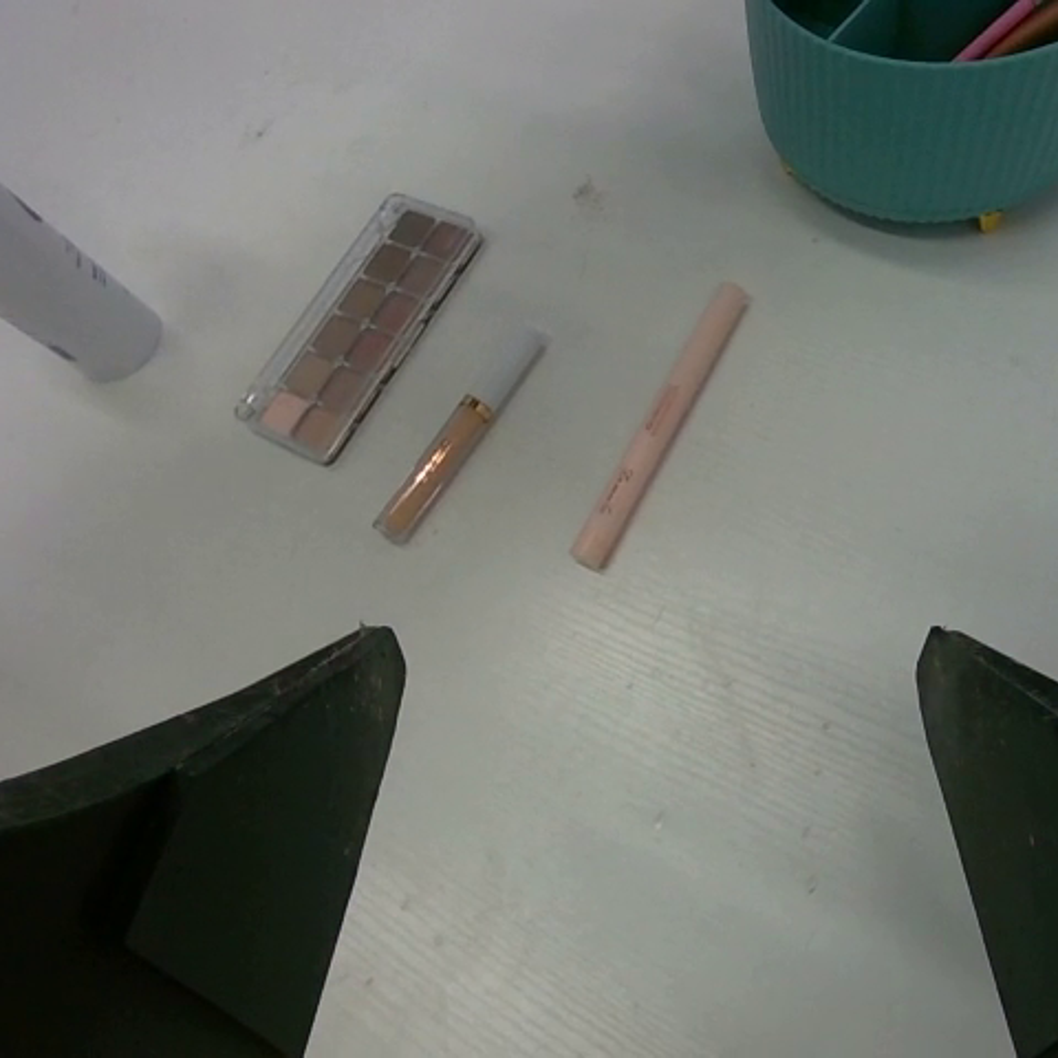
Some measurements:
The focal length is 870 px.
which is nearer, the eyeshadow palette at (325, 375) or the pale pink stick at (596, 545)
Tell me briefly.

The pale pink stick, it seems.

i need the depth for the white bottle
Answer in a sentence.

Its depth is about 34.4 centimeters.

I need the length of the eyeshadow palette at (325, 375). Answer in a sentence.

I'd put the eyeshadow palette at (325, 375) at 13.1 centimeters.

